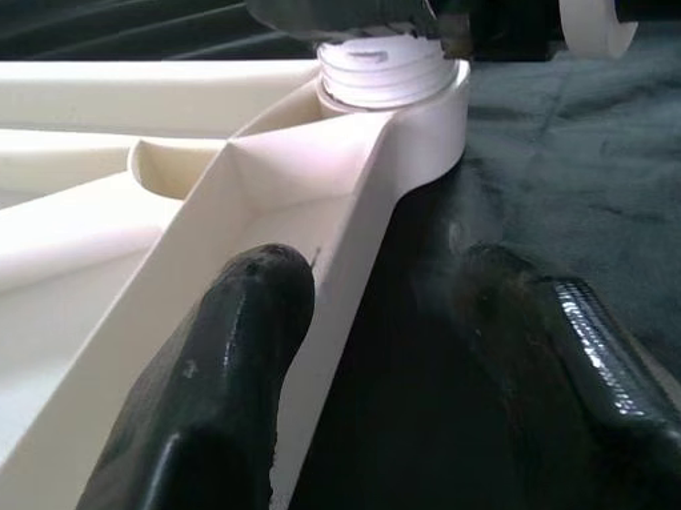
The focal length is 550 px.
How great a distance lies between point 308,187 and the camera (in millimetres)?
203

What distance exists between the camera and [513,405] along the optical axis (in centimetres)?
7.8

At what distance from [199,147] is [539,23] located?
0.408 ft

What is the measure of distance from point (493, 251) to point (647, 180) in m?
0.152

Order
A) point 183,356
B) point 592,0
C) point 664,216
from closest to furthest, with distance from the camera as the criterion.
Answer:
point 183,356 → point 592,0 → point 664,216

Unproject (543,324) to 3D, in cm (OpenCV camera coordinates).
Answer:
(2.6, 0.9, 7.0)

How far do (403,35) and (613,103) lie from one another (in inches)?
4.74

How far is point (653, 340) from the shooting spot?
0.532 ft

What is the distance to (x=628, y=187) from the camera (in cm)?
20.4

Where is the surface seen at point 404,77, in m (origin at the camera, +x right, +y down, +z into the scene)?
(0.023, -0.064, 0.191)

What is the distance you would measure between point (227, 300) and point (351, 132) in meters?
0.131

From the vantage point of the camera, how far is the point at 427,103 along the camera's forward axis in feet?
0.660

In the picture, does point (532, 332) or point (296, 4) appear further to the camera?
point (296, 4)

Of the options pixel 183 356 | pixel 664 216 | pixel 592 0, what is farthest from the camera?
pixel 664 216

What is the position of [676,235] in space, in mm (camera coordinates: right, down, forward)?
(115, -7, 184)

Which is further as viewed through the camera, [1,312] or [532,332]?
[1,312]

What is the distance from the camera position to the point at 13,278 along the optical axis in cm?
20.5

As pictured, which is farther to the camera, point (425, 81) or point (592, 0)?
point (425, 81)

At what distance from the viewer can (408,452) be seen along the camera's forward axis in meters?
0.148

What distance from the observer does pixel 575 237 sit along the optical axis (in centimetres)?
19.3

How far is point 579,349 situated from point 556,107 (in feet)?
0.695

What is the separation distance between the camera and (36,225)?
197 mm
